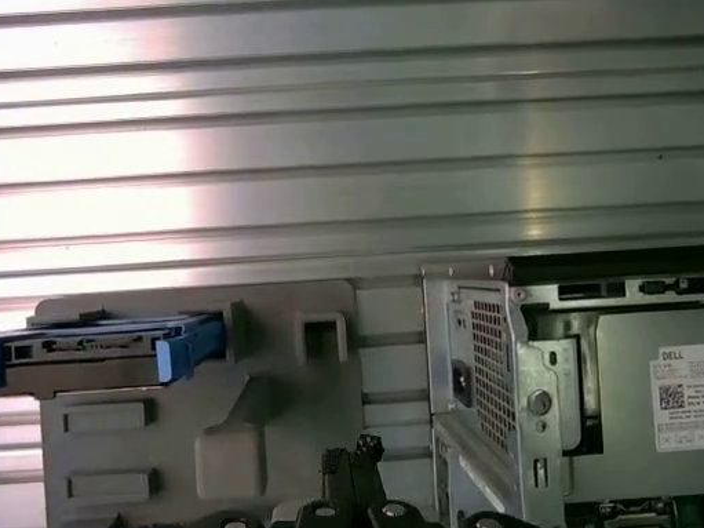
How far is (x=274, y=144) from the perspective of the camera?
1.237ft

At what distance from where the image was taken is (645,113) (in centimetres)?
39.8

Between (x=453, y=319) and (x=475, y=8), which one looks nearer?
(x=453, y=319)

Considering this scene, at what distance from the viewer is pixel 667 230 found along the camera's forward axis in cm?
39.7

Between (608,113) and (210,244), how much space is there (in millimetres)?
295

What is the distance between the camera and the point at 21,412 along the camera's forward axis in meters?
0.36

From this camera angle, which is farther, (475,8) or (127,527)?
(475,8)

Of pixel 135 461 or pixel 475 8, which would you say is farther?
pixel 475 8

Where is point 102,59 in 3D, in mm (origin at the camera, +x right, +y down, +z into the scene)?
(-175, -143, 369)

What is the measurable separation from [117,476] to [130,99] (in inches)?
10.04

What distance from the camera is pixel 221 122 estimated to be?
0.37 m

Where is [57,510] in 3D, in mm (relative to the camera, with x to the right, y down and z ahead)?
(-197, 165, 350)

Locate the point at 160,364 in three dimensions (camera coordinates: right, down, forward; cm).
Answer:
(-7.5, 3.9, 20.8)

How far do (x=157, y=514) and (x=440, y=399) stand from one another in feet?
0.67

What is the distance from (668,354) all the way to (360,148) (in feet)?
0.75

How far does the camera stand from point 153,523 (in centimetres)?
35.4

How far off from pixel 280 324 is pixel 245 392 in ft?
0.20

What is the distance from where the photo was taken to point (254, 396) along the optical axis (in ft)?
1.04

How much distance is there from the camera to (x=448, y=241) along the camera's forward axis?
1.262 feet

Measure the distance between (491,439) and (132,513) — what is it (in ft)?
0.78

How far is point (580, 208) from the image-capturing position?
15.47 inches
